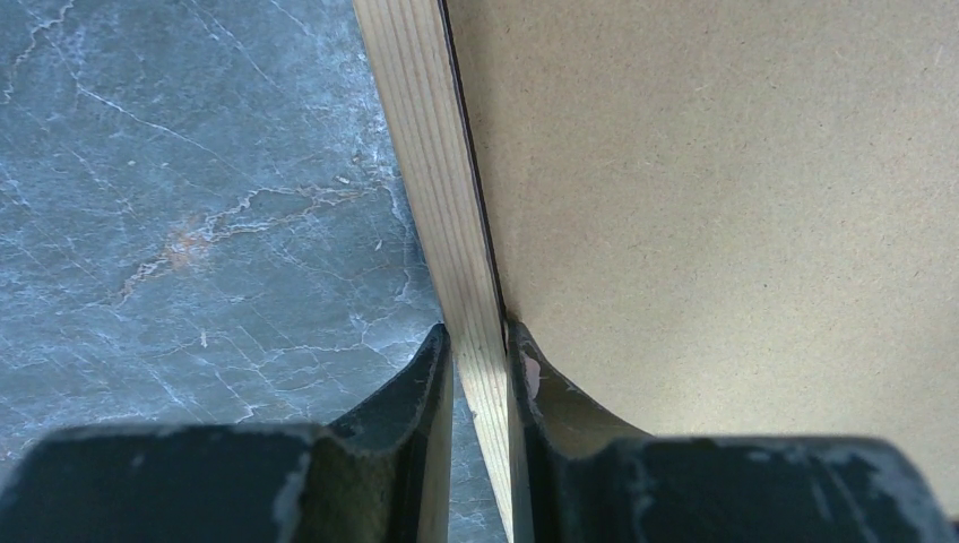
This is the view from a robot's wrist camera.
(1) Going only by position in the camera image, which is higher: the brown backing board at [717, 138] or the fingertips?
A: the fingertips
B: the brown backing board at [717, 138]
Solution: B
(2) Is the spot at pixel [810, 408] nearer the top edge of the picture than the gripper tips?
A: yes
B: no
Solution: B
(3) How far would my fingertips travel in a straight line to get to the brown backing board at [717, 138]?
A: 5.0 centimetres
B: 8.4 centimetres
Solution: B
